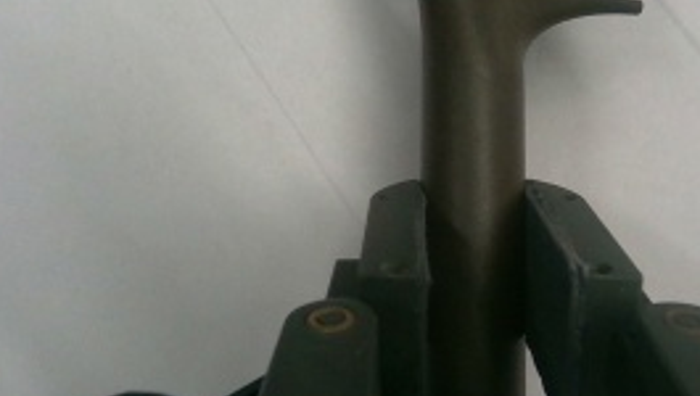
Straight-line distance, the dark plastic comb at (495,85) to point (513,151): 1 cm.
Comparing the dark plastic comb at (495,85) with point (91,265), the nearer to the camera is the dark plastic comb at (495,85).
Weighing point (355,204) against point (513,151) for camera distance, the nearer is point (513,151).
Looking at point (43,357) and point (455,170), the camera sits closer to point (455,170).
From point (577,96) to point (455,170) it is 6 cm.
The Euclidean distance from point (75,40) to point (43,357) measures 7 cm.
Point (577,96) sits 13 cm from the camera.
